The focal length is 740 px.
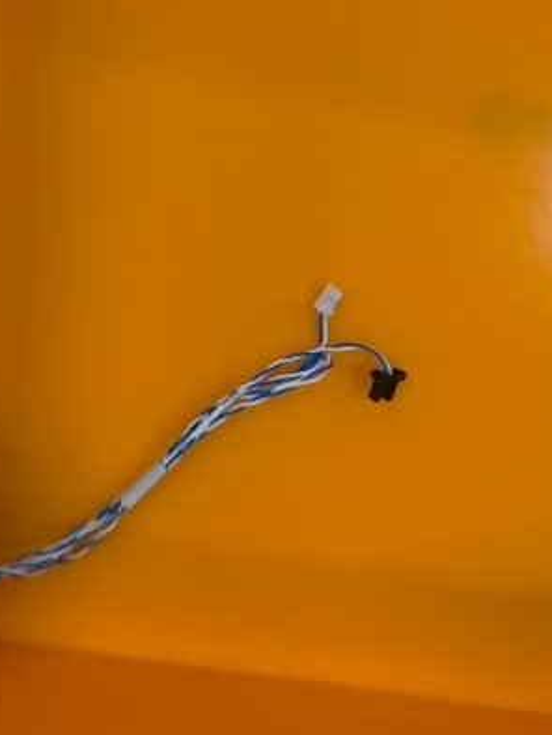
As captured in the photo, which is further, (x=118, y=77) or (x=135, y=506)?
(x=135, y=506)

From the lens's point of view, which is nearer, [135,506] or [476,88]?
[476,88]

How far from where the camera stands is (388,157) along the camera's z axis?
227mm

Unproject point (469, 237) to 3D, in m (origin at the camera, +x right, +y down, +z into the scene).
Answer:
(0.060, -0.040, 0.232)

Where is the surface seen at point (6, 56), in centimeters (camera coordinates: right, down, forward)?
(-7.7, -8.8, 21.9)

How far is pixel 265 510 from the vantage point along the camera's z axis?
0.250 metres

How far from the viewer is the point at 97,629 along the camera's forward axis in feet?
0.847

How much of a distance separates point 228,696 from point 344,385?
119 millimetres

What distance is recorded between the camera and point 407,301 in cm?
23.6

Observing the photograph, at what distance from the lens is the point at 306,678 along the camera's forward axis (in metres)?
0.265

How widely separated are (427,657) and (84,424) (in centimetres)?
15.1

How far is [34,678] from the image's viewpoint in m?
0.244

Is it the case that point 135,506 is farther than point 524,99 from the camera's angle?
Yes

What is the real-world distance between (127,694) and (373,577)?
95 mm

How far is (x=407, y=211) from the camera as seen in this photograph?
0.230 metres

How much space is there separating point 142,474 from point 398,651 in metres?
0.115

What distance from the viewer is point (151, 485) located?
0.795 ft

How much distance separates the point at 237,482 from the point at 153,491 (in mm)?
29

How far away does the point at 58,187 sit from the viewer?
0.742 ft

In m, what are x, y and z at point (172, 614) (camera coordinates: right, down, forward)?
(-0.037, 0.089, 0.258)

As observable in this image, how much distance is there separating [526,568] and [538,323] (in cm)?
8.8
